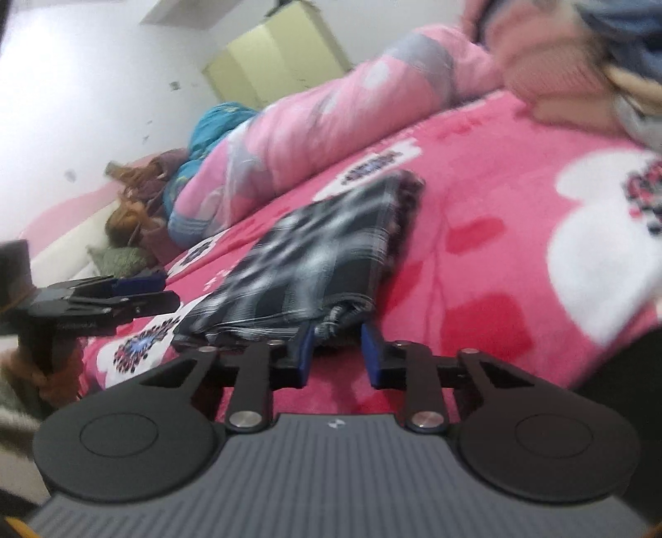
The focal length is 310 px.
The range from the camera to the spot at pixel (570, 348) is 10.3 cm.
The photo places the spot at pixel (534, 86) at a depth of 31.4 cm.
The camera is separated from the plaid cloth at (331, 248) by 22.2 cm.
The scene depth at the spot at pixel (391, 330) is 17.0 cm.
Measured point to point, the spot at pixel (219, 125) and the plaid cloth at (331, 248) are 121.7 cm apart.
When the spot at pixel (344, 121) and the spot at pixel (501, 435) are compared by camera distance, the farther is the spot at pixel (344, 121).
